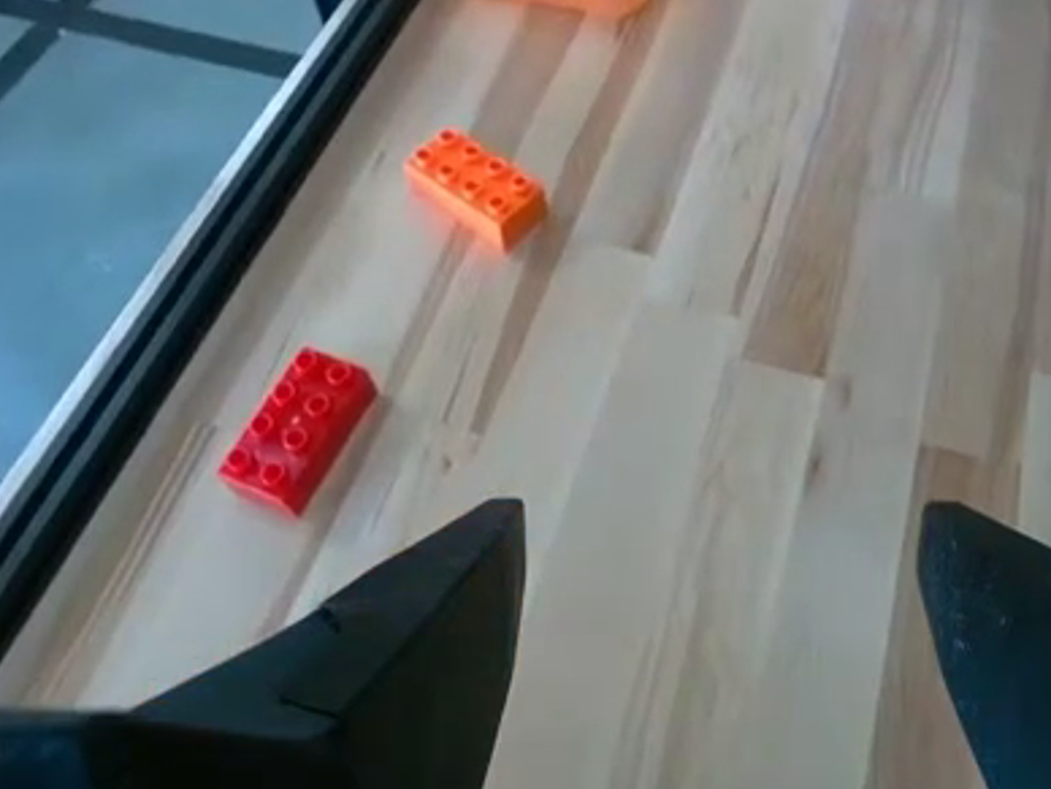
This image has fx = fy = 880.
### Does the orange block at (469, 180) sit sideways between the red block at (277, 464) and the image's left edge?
no

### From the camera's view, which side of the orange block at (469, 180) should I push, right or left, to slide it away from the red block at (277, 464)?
left

